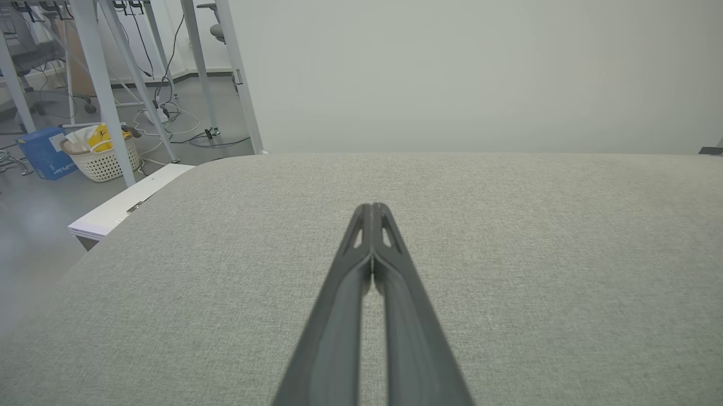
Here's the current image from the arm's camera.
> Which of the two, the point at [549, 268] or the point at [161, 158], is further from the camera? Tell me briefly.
Farther: the point at [161, 158]
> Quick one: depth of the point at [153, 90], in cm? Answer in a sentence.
It's 208.3 centimetres away.
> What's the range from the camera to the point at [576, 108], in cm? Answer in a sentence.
Its depth is about 61.9 centimetres.
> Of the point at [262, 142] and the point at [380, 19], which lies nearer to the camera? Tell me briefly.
the point at [380, 19]
